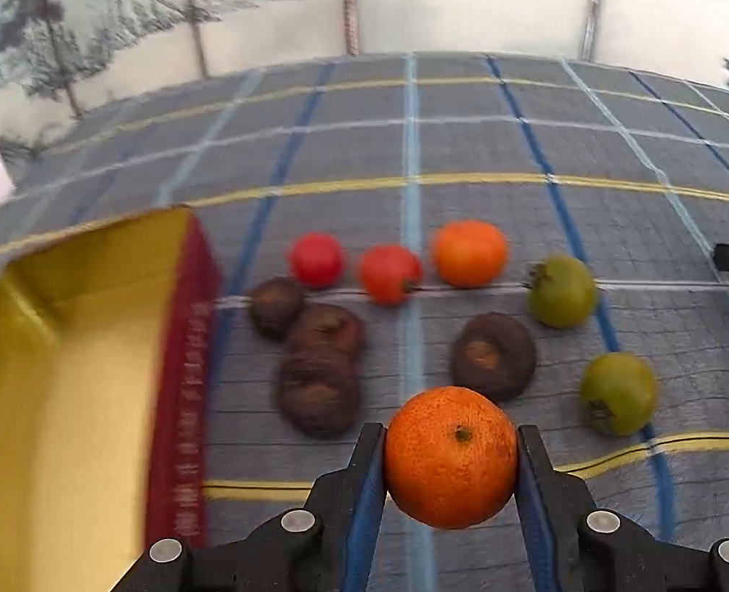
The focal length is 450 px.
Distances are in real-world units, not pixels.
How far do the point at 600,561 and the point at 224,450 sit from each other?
0.169 metres

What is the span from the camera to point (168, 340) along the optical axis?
0.576ft

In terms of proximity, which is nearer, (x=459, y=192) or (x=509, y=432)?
(x=509, y=432)

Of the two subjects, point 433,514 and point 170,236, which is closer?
point 433,514

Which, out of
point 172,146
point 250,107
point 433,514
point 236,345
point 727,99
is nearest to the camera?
point 433,514

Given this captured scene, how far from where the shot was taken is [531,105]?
1.289ft

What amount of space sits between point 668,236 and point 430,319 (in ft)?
0.616

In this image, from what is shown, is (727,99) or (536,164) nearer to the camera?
(536,164)

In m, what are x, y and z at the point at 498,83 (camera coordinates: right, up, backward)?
(0.136, 0.235, -0.431)

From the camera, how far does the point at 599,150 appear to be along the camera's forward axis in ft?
1.092

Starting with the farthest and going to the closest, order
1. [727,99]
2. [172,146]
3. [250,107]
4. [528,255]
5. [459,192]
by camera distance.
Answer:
[727,99], [250,107], [172,146], [459,192], [528,255]

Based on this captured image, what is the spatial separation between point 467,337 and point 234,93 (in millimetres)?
415

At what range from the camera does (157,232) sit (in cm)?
26.0

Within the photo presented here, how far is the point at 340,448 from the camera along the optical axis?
0.186 meters

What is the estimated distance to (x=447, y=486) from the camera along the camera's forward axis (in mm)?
90

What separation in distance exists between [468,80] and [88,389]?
0.446 meters

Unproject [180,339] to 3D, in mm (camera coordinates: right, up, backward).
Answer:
(-84, -18, -189)

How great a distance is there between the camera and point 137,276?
26.9 centimetres

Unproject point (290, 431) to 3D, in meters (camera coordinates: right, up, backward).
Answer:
(-0.035, -0.060, -0.193)

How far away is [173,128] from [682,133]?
1.770ft

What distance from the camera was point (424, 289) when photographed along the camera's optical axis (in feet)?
0.790

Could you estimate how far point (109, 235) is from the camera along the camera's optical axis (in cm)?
25.4

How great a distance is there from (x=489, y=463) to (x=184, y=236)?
187 millimetres
